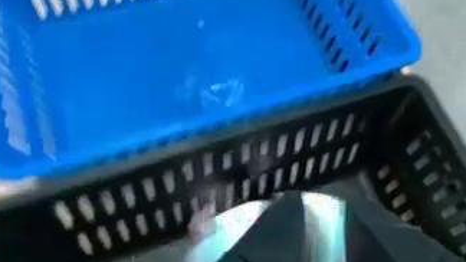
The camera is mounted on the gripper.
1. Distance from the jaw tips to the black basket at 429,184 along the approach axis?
7 cm.
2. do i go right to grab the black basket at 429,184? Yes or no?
Yes.
